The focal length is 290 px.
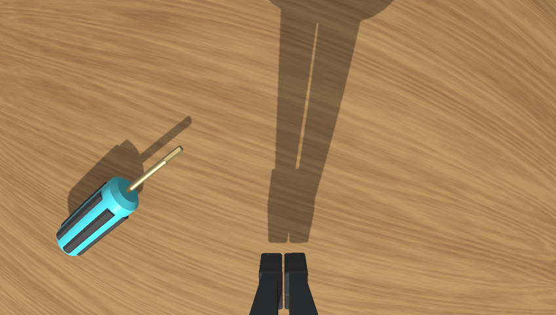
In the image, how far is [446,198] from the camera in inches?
5.30

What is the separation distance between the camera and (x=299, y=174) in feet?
0.440

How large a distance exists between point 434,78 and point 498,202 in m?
0.087

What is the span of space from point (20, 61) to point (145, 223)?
0.140 metres

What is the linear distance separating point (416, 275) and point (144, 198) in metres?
0.158

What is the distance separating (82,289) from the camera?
5.97 inches

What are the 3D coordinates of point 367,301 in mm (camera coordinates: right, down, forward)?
(52, 84, 146)

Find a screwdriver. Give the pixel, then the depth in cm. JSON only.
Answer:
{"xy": [104, 210], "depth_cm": 11.8}

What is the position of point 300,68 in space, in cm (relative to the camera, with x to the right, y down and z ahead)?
(1.0, -4.1, 12.6)

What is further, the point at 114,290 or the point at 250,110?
the point at 114,290

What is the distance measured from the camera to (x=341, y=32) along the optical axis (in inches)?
4.82

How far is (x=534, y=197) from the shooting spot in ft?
0.438

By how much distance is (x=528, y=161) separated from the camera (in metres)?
0.130

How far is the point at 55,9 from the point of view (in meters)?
0.121

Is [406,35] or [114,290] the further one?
[114,290]

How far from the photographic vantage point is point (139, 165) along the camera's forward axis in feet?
0.444

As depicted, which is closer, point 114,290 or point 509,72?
point 509,72

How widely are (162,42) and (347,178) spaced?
11.3 cm
